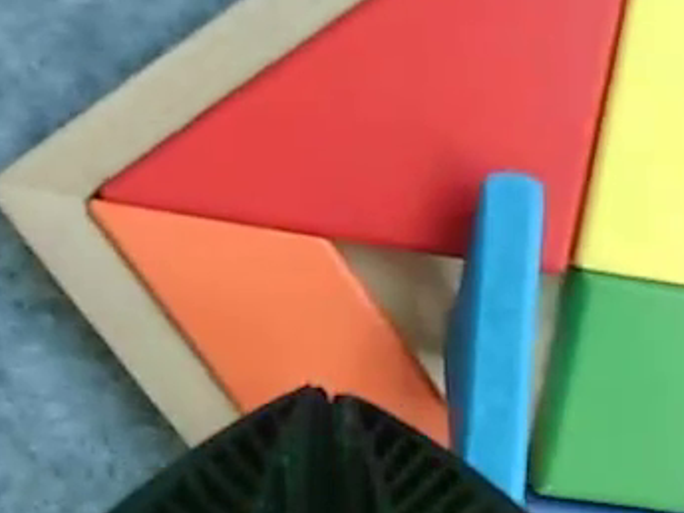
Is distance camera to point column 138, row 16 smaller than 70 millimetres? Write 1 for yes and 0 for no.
0

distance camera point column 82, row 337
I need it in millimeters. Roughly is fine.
Estimated at 139 millimetres.

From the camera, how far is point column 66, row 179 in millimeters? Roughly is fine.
The depth is 129 millimetres.

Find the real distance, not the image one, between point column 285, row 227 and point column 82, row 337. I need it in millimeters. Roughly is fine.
It comes to 37 millimetres.

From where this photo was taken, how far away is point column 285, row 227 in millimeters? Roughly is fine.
Point column 285, row 227 sits about 129 millimetres away.

